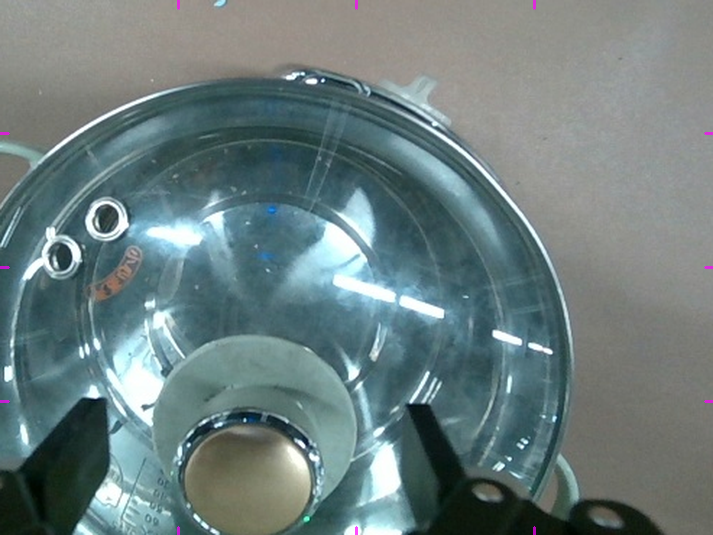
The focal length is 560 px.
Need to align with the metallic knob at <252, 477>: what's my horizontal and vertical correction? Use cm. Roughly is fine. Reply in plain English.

Go 0 cm left and 1 cm down.

